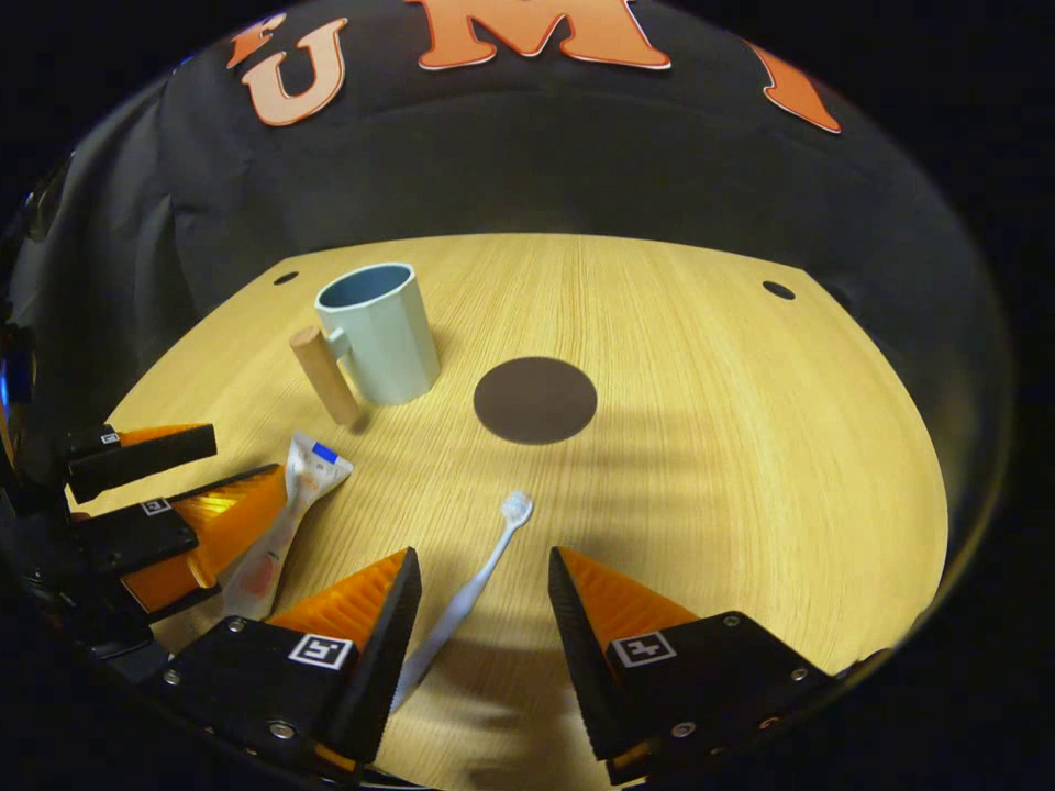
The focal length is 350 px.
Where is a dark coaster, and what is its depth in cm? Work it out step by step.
Location: (535, 399)
Opposite edges: (473, 400), (597, 400)
Span in the image = 597 - 473 = 124 px
True span ≈ 8.5 cm
Distance = focal length * true span / span in the image = 350 * 8.5 / 124 = 24.0 cm
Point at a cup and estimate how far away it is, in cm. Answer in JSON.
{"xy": [377, 330], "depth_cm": 20.3}
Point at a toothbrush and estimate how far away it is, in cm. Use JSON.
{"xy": [465, 599], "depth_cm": 14.4}
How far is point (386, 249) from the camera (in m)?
0.530
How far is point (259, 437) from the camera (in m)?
0.248
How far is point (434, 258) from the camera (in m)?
0.460
